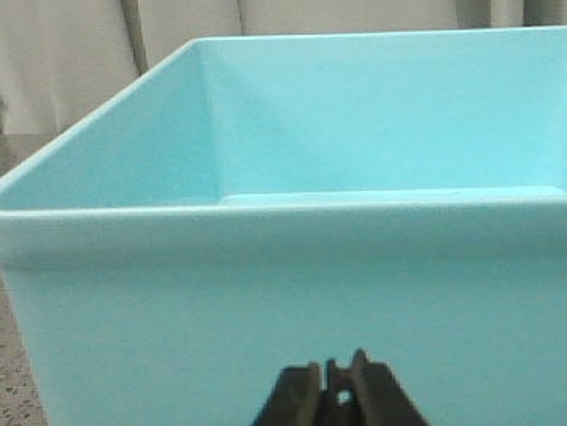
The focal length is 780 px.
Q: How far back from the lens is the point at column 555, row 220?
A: 176 millimetres
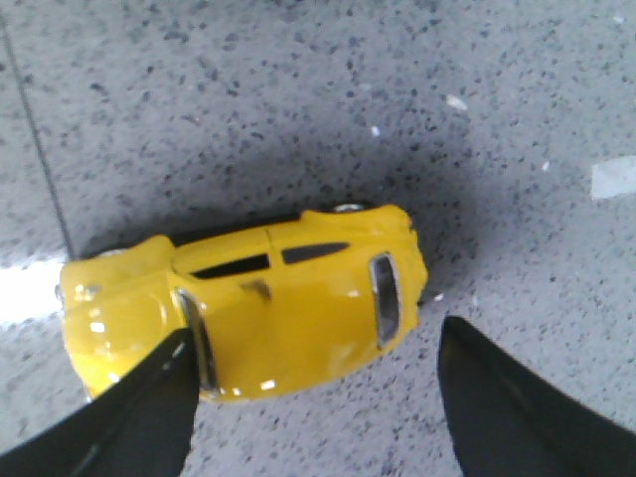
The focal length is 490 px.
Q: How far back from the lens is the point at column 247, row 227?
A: 152 millimetres
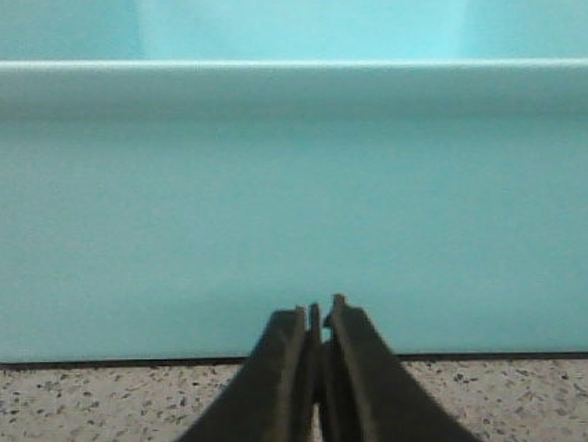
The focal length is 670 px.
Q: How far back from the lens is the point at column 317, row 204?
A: 188 millimetres
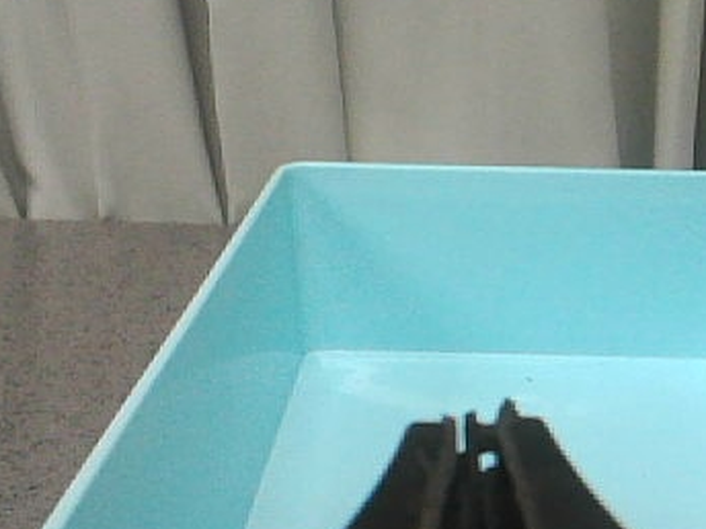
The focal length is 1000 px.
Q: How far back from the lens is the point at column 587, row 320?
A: 500 millimetres
